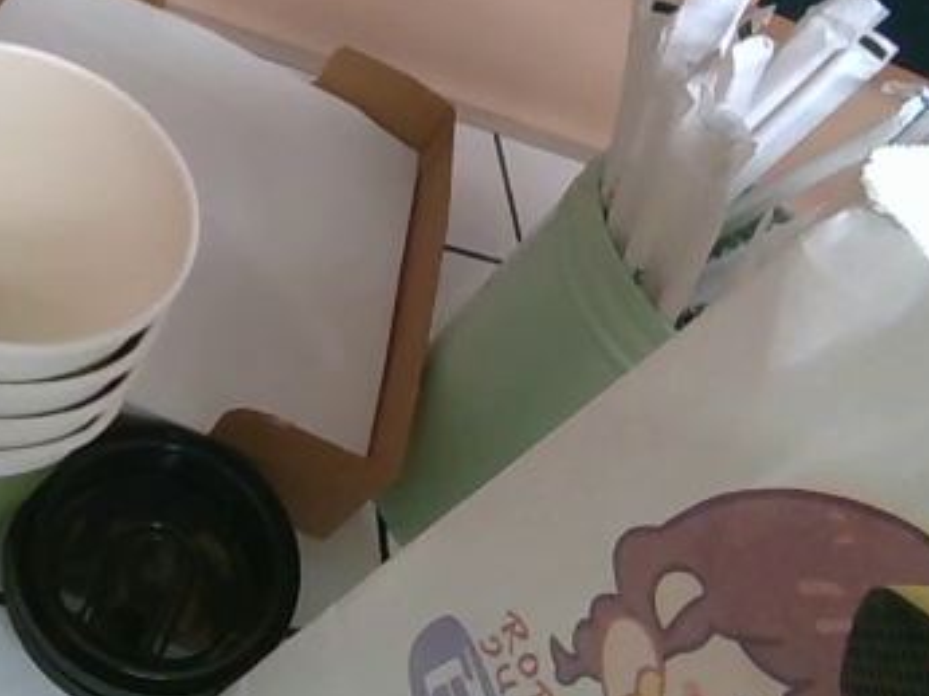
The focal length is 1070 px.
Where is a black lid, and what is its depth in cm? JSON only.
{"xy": [151, 552], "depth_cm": 33.9}
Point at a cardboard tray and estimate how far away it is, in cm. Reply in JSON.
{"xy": [326, 482], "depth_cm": 36.6}
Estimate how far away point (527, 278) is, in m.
0.351
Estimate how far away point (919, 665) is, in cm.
8.3
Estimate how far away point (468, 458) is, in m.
0.372
